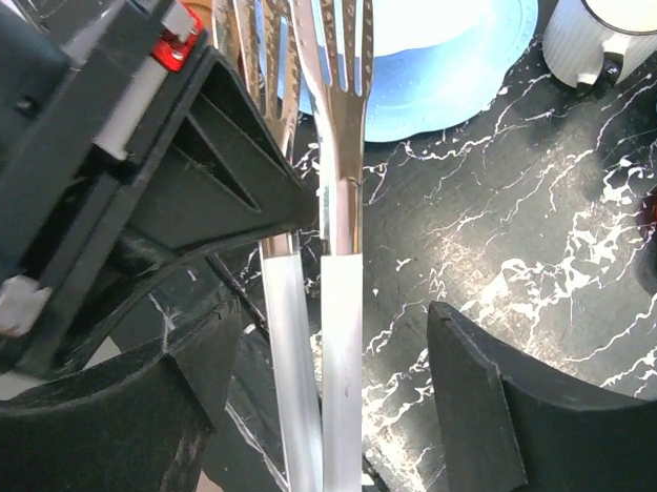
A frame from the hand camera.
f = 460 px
For alignment with the white mug at 604,34, is a left correction of the hand required?
[1] No [2] Yes
[1] No
Still short of the white mug at 604,34 after the jaws advance 180 mm straight ahead?
[1] Yes [2] No
[1] Yes
